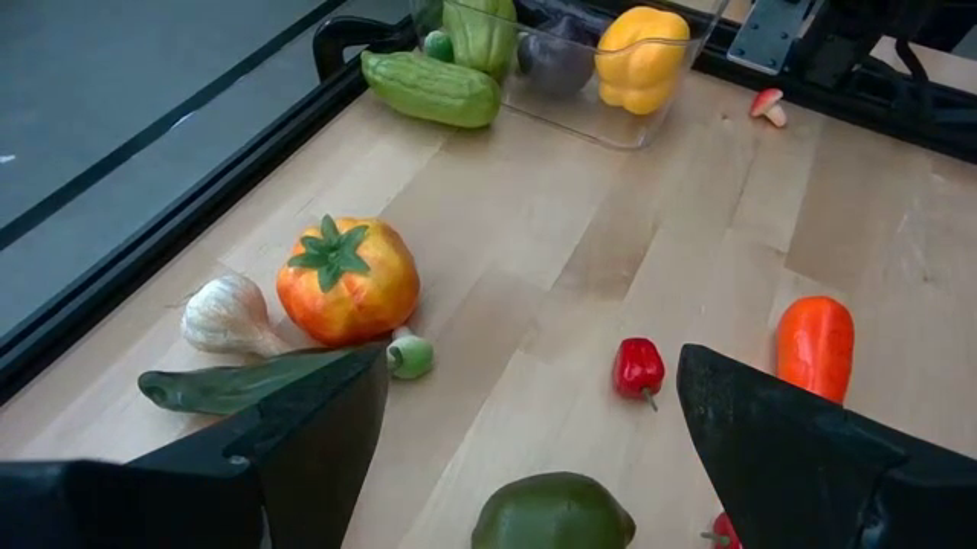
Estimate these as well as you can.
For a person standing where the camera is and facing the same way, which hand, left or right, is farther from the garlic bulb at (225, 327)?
right

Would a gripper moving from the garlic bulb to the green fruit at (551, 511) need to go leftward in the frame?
no

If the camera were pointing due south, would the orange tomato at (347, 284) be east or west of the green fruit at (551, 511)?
east

